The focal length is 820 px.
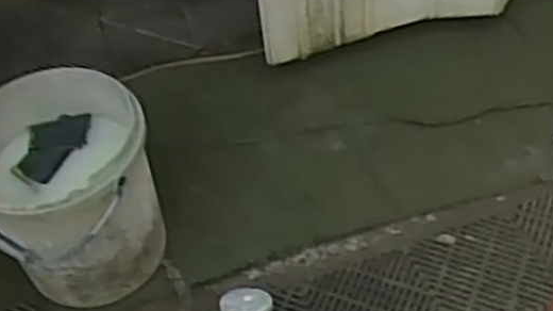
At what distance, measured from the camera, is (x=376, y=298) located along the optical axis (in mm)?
1368

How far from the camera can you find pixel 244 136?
1632mm

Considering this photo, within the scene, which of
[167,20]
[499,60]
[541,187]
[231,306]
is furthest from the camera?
[167,20]

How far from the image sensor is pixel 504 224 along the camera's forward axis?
1431mm

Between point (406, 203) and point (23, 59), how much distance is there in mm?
888

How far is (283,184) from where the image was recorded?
158.5 cm

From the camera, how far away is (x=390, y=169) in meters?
1.596

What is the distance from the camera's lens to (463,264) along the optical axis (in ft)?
4.562

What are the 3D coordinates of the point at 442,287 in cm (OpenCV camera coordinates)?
(27.6, 21.8, 136.9)

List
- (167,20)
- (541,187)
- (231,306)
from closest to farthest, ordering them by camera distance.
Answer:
(231,306)
(541,187)
(167,20)

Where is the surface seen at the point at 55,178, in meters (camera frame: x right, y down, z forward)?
(-0.358, 0.037, 1.341)

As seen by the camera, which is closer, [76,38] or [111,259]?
[111,259]

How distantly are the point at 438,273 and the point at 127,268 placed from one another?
20.43 inches

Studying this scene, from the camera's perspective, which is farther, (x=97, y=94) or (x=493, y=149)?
(x=493, y=149)

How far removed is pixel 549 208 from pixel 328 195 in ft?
1.320

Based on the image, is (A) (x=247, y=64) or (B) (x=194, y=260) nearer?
(B) (x=194, y=260)

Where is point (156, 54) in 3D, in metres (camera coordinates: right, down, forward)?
(-0.266, -0.223, 1.825)

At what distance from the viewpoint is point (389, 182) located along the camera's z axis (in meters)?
1.594

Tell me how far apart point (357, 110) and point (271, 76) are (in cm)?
19.6

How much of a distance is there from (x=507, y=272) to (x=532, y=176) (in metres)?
0.253

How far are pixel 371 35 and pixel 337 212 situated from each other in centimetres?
40.7

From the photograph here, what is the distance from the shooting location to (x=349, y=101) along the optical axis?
5.406 feet

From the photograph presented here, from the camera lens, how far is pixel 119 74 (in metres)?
1.815
